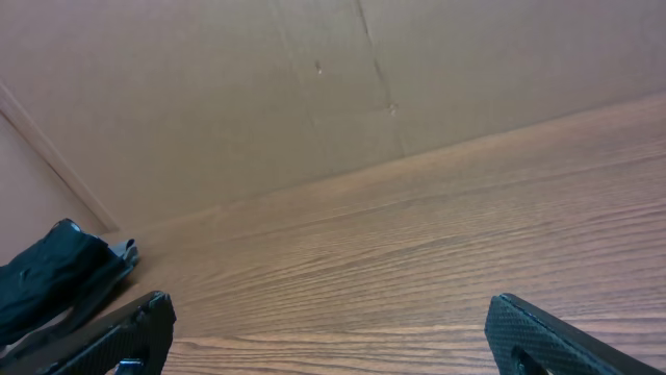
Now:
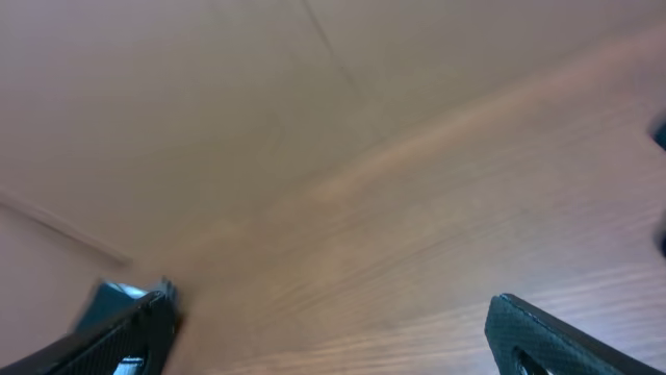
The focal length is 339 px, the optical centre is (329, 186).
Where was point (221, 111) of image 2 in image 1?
[243, 77]
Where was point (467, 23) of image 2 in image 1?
[517, 34]
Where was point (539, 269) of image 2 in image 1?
[555, 286]
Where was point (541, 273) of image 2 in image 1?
[557, 291]
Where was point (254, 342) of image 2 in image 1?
[185, 315]
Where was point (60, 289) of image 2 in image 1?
[35, 228]
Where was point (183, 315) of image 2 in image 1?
[132, 278]
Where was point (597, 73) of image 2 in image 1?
[664, 109]
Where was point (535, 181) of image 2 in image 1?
[567, 197]
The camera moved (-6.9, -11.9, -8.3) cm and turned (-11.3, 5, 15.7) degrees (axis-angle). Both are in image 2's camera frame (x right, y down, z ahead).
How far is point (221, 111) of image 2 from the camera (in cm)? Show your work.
Match in image 1: (243, 77)
Lens distortion: small
With the camera's turn undone = (243, 77) rotated by (11.3, -5, -15.7) degrees = (163, 29)
Disparity in y = 29 - 111 = -82 px
Pixels from centre = 29 - 186 = -157 px
Depth = (focal length * move down - pixels from centre * move ahead) / disparity = (339 * (-11.9) - (-157) * (-8.3)) / (-82) = (-4034.1 - 1303.1) / (-82) = -5337.2 / (-82) = 65.1 cm
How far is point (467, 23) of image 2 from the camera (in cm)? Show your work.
Match in image 1: (517, 34)
Lens distortion: small
With the camera's turn undone = (517, 34) rotated by (11.3, -5, -15.7) degrees = (441, -94)
Disparity in y = -94 - 23 = -117 px
Pixels from centre = -94 - 186 = -280 px
Depth = (focal length * move down - pixels from centre * move ahead) / disparity = (339 * (-11.9) - (-280) * (-8.3)) / (-117) = (-4034.1 - 2324) / (-117) = -6358.1 / (-117) = 54.3 cm
